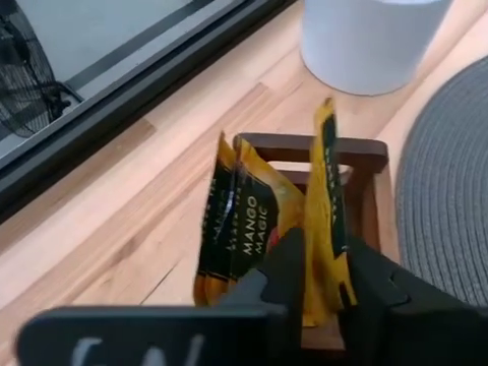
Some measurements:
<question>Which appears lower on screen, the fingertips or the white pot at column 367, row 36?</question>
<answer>The fingertips are lower in the photo.</answer>
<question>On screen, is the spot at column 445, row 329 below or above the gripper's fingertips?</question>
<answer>The spot at column 445, row 329 appears below the gripper's fingertips in the photo.</answer>
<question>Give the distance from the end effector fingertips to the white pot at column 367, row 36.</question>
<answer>From the fingertips, the distance to the white pot comes to 14.6 cm.</answer>
